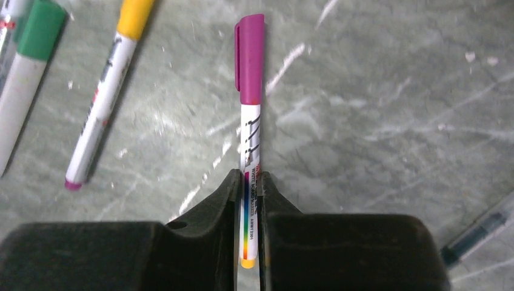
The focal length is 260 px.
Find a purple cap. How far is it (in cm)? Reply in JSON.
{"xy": [250, 27], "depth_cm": 12.1}
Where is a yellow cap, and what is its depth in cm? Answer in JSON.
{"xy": [133, 21], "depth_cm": 12.5}
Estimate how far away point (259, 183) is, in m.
0.14
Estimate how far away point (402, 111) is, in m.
0.14
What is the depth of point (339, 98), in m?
0.14
